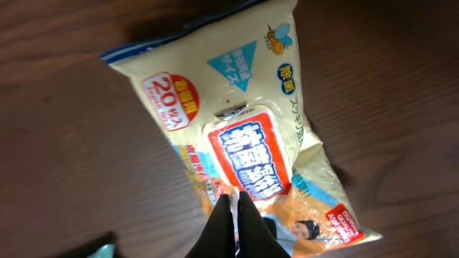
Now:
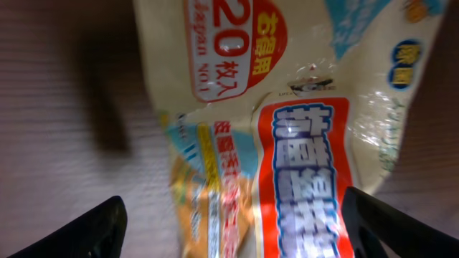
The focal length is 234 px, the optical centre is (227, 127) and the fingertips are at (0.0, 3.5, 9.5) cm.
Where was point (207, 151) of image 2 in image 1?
[186, 161]
